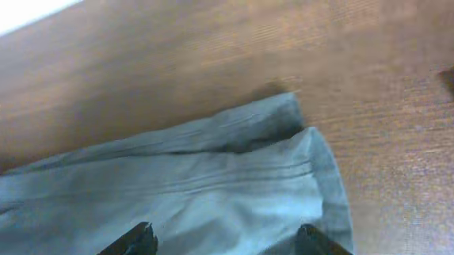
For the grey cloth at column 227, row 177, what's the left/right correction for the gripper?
Right by 2 mm
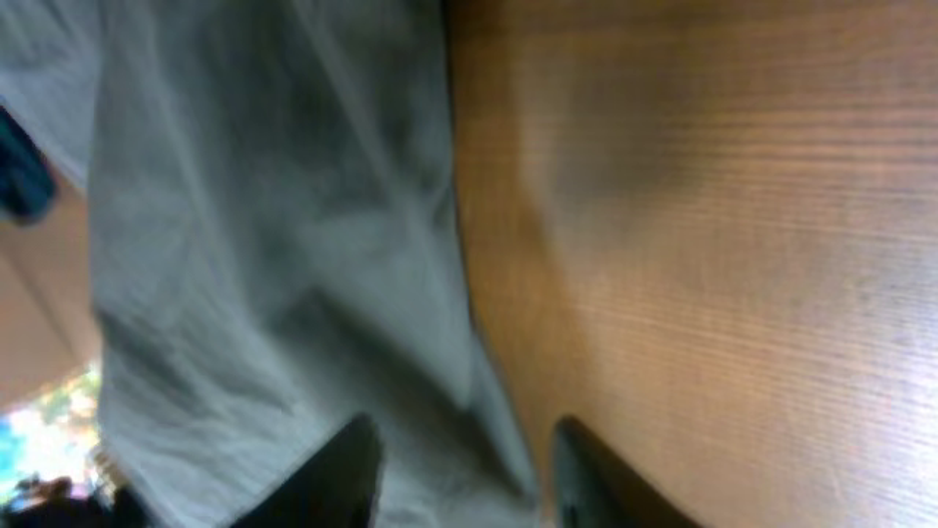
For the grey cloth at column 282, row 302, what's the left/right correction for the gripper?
Left by 57 mm
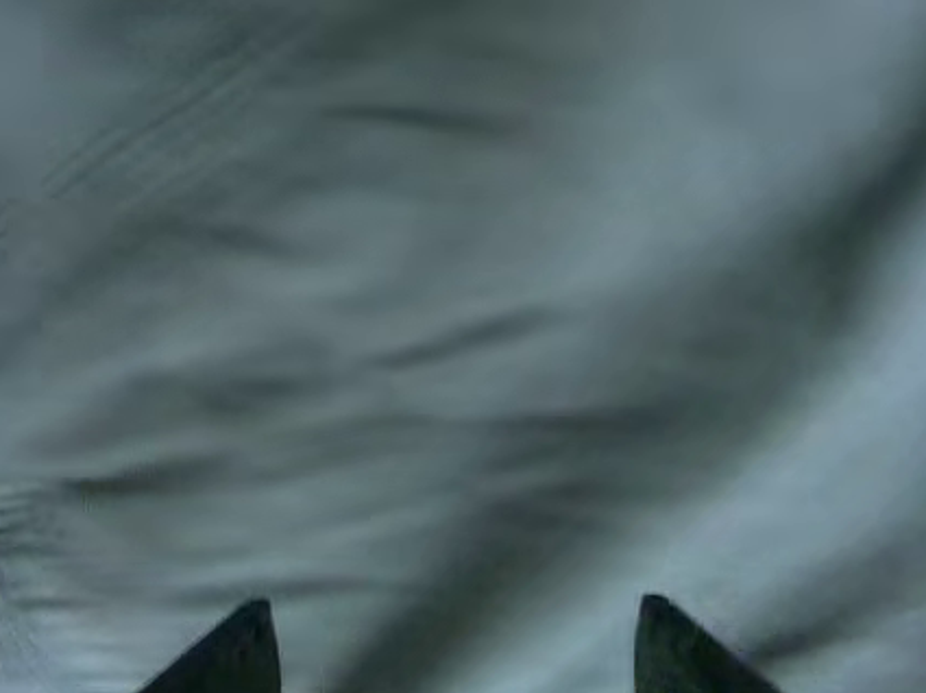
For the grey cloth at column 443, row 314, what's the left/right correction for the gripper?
Left by 4 mm
